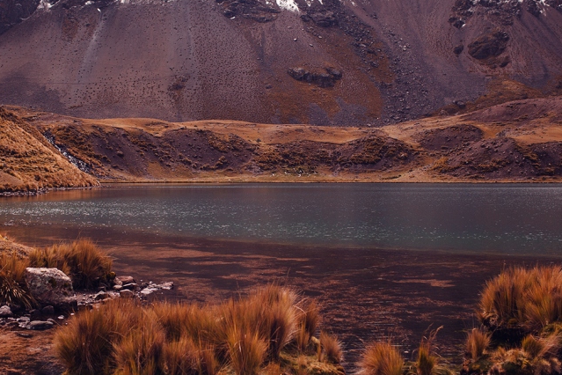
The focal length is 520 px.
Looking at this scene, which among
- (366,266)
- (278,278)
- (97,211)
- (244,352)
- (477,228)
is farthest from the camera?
(97,211)

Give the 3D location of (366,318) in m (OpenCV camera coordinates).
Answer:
(2.04, 3.13, 12.82)

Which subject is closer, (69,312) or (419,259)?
(69,312)

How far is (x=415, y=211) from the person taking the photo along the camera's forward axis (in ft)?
147

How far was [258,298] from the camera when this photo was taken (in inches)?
393

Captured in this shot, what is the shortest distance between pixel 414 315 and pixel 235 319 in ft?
19.2

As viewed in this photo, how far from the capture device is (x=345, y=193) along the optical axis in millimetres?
73998

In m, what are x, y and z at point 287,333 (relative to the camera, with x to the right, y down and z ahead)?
(0.10, 2.54, 9.30)

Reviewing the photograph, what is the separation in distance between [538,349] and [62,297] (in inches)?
410

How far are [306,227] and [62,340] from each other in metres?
25.7

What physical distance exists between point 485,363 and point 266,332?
390cm

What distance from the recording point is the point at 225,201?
2290 inches

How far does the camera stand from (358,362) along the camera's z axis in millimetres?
9632

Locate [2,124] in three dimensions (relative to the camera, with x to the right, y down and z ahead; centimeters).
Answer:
(-3666, -824, 6652)

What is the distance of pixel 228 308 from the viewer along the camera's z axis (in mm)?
9579

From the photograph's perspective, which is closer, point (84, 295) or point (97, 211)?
point (84, 295)

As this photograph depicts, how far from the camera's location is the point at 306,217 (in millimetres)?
39983

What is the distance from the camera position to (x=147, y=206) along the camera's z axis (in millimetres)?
49114

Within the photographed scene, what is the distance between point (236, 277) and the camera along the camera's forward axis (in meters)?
17.7

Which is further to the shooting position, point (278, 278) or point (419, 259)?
point (419, 259)

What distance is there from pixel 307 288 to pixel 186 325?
7.50 m

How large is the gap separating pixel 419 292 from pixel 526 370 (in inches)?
258

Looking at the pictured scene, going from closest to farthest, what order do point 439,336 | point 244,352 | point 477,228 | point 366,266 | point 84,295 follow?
point 244,352 → point 439,336 → point 84,295 → point 366,266 → point 477,228
